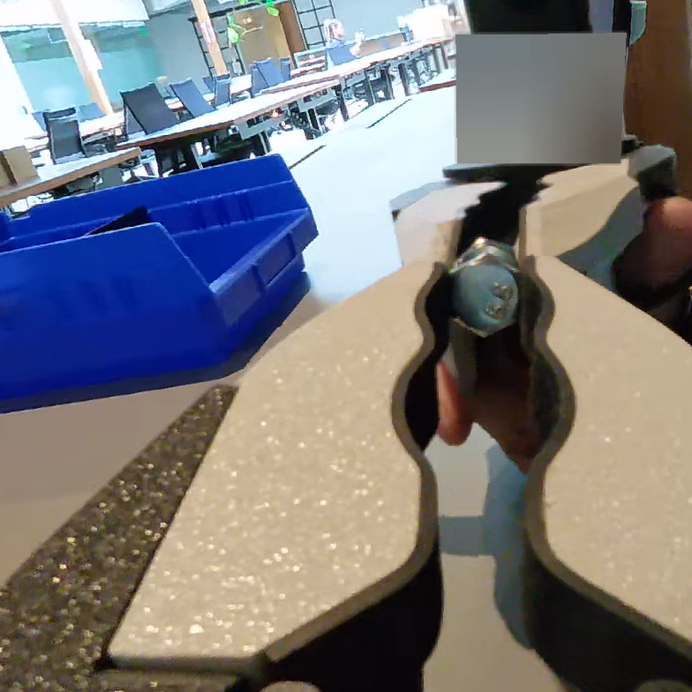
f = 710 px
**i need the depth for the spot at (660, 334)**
Approx. 99 mm.

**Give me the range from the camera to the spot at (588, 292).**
Approx. 111 mm.

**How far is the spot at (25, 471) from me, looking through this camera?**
Approx. 439 mm.

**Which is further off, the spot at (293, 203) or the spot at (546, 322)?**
The spot at (293, 203).

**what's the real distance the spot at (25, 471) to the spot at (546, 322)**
Approx. 394 mm.

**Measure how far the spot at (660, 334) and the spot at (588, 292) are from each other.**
Approx. 16 mm.

